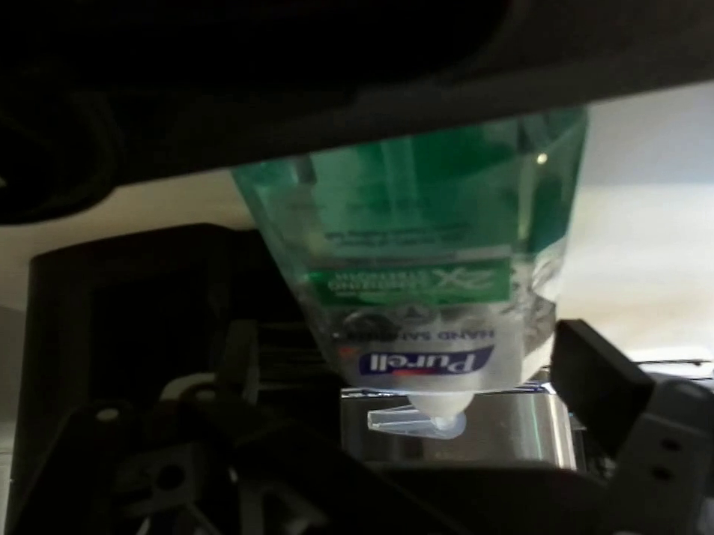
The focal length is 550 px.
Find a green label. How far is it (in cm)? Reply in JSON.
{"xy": [462, 282], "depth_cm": 13.1}
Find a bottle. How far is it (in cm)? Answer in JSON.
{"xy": [412, 222], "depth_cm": 12.0}
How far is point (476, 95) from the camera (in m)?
0.087
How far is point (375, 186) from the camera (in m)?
0.116
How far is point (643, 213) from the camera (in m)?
0.220
